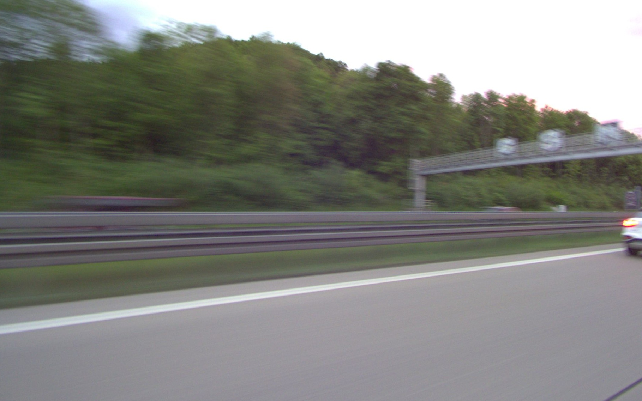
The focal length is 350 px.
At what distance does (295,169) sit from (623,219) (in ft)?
113

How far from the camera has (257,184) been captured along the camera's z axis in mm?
31945

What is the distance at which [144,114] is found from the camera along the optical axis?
3456cm

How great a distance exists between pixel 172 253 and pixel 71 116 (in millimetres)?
38519

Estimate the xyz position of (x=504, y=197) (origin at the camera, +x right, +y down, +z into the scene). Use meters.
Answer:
(27.84, -0.42, 52.14)

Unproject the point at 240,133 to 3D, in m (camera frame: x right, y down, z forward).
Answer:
(-10.48, -8.42, 45.28)

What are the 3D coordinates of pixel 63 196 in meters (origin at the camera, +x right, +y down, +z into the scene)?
(-19.07, -0.29, 26.09)

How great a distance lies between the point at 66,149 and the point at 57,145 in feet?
2.90

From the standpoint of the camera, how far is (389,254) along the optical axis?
27.3 ft

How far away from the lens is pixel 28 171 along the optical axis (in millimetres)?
30289

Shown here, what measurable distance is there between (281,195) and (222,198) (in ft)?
19.3

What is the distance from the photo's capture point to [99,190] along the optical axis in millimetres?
27160

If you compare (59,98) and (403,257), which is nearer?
(403,257)

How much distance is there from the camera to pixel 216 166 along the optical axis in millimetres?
37012

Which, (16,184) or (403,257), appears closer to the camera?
(403,257)

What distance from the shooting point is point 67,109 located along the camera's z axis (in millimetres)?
37804

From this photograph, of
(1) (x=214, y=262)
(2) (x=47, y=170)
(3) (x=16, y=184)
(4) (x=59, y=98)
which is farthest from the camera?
(4) (x=59, y=98)

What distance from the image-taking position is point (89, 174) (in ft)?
86.8

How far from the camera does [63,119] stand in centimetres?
3653

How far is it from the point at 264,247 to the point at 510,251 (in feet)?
24.8

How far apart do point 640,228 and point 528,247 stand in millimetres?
3186

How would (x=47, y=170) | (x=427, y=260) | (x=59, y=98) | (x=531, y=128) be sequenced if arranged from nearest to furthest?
(x=427, y=260) → (x=47, y=170) → (x=59, y=98) → (x=531, y=128)
